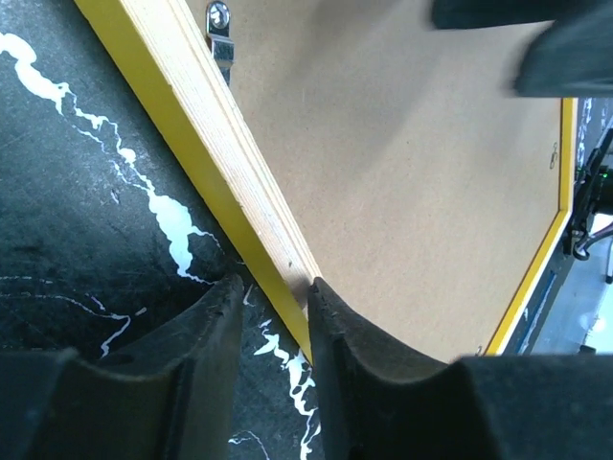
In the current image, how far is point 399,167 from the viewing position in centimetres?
20.9

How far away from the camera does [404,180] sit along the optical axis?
21.5 cm

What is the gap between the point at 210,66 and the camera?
10.2cm

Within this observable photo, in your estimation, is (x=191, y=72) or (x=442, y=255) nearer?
(x=191, y=72)

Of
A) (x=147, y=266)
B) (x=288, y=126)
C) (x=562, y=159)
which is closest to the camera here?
(x=147, y=266)

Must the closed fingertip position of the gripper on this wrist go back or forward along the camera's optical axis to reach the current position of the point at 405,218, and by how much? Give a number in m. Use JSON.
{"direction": "forward", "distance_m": 0.074}

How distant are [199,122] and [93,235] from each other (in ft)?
0.139

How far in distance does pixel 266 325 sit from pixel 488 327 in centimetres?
26.4

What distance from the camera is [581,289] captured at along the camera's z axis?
740 mm

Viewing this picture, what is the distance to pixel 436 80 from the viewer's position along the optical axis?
217mm

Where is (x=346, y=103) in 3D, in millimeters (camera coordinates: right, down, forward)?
(16, -51, 168)

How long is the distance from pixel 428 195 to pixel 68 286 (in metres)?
0.189

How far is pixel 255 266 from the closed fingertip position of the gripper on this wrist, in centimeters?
0.9

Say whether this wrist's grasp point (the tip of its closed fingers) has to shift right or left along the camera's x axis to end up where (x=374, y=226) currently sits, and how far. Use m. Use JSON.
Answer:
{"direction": "right", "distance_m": 0.045}

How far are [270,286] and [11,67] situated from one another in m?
0.101

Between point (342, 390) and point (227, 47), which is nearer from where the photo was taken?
point (342, 390)

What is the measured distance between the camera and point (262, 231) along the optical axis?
0.128 meters

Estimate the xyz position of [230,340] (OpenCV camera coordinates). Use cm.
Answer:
(-2.1, 3.1, 11.4)

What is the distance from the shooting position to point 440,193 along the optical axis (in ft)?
0.811

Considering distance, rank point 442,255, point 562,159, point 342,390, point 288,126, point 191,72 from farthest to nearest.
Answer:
point 562,159 > point 442,255 > point 288,126 > point 191,72 > point 342,390

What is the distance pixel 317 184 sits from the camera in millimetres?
165

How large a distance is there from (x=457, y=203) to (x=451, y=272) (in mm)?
48

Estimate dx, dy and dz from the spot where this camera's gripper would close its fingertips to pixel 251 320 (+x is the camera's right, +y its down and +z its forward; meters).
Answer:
(-0.009, 0.016, 0.012)

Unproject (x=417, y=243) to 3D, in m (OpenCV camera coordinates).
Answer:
(0.062, 0.008, 0.239)

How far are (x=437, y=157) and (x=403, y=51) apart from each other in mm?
67

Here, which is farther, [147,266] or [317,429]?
[317,429]

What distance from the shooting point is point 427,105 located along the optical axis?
21.6cm
